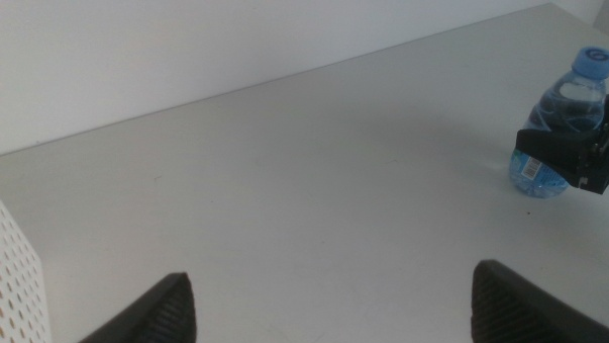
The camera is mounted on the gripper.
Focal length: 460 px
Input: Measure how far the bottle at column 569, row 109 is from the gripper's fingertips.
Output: 39.5 cm.
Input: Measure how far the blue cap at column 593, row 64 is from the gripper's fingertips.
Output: 39.1 cm.
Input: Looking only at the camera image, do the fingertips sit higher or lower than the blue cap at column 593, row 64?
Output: Lower.
